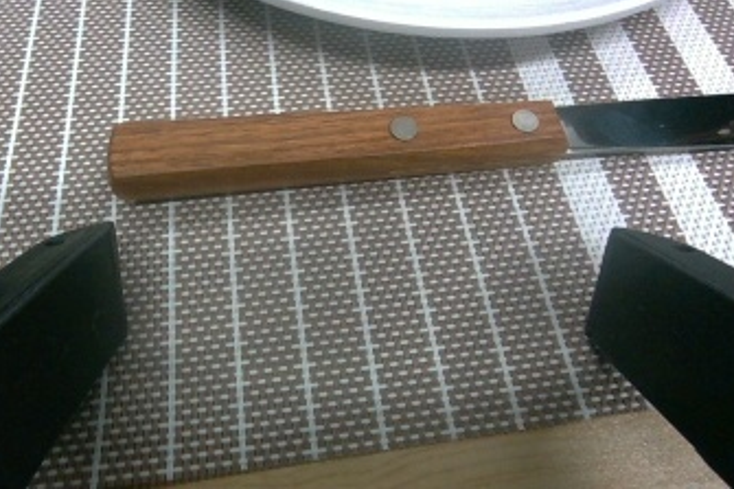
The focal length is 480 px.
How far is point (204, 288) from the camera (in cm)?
9.8
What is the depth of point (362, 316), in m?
0.095
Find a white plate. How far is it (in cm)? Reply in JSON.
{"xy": [489, 1], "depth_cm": 12.1}
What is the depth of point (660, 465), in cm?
8.3
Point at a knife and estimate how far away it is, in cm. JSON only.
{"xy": [176, 158], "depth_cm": 9.6}
